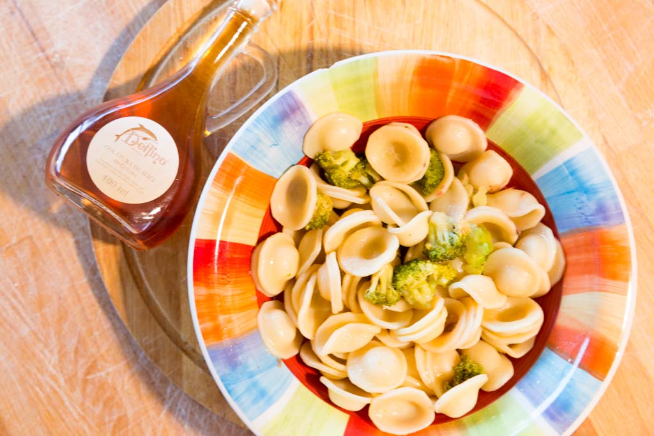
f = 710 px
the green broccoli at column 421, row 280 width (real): 3 cm
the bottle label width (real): 4 cm
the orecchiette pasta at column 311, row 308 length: 3 cm
